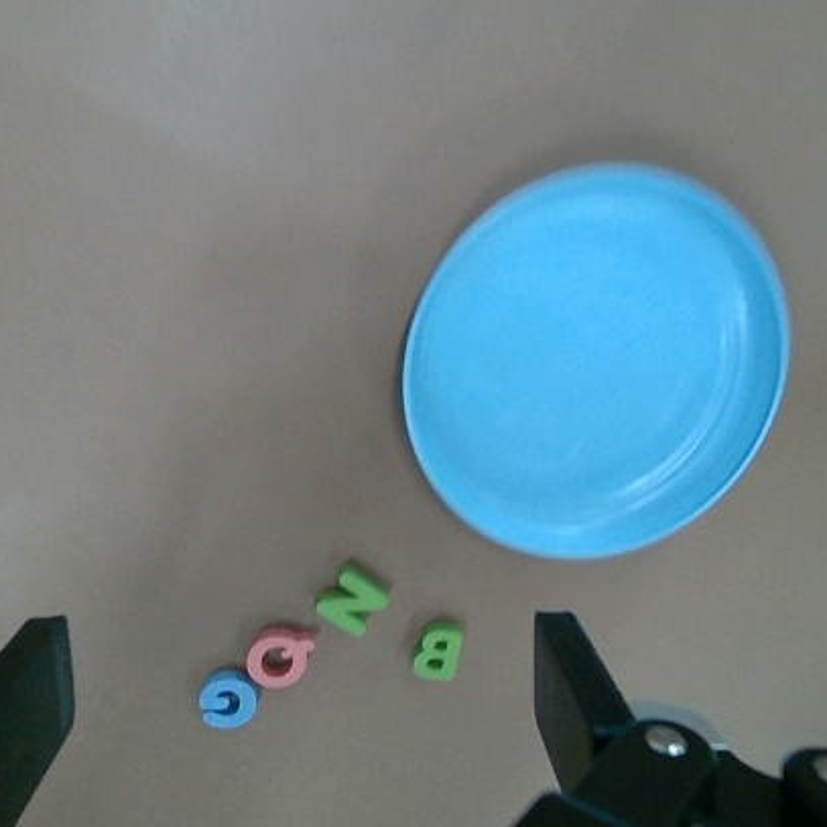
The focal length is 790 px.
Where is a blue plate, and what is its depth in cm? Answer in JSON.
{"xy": [596, 354], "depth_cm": 40.7}
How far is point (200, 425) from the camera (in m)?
0.399
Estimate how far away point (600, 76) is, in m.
0.378
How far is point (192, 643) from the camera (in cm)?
42.8
